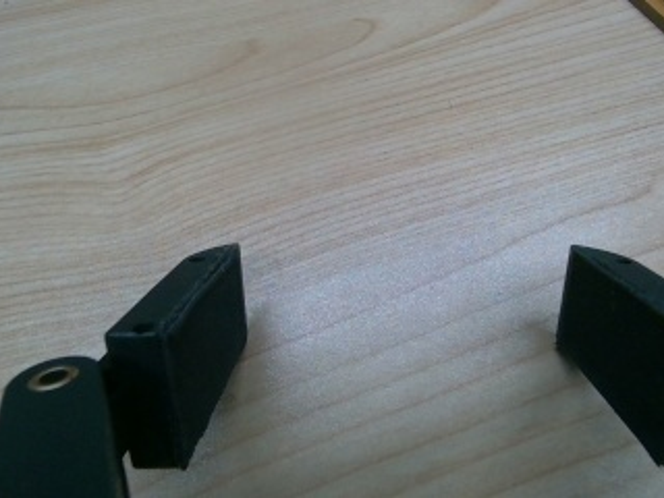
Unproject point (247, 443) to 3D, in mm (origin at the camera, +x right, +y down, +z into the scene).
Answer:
(-17, 40, 94)

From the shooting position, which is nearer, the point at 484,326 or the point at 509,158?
the point at 484,326

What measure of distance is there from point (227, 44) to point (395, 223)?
0.298ft

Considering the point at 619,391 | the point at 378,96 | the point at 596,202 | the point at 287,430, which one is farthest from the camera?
the point at 378,96

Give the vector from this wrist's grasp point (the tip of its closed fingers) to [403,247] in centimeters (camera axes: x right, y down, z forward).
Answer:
(0.2, -0.7, 0.3)

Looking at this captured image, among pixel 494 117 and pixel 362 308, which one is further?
pixel 494 117

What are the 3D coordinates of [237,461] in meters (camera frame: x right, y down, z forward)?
(-0.019, 0.043, 0.092)

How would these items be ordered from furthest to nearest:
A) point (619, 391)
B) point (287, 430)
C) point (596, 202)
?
1. point (596, 202)
2. point (287, 430)
3. point (619, 391)

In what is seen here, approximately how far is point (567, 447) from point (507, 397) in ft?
0.049

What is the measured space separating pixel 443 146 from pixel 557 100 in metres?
0.043

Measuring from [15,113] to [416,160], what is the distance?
124 millimetres

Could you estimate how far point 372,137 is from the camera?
13.3 cm

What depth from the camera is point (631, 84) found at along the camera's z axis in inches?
5.53

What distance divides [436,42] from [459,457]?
131 mm

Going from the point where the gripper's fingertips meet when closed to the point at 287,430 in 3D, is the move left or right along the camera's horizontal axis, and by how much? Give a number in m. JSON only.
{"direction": "left", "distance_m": 0.026}

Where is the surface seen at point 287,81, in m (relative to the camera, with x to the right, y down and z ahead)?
(-0.014, -0.054, 0.146)

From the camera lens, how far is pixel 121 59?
15.4 cm

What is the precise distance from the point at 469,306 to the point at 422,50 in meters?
0.093

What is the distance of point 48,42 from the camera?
0.160 meters

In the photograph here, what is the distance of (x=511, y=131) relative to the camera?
13.2 cm

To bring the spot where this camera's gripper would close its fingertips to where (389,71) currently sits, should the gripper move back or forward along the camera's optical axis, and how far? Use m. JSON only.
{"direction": "forward", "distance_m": 0.035}

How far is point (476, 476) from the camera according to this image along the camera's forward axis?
89mm

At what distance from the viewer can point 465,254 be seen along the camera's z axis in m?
0.113

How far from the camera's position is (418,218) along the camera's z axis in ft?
0.390

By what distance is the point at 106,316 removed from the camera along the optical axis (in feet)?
0.358

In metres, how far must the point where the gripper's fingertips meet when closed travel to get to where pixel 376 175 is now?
0.031
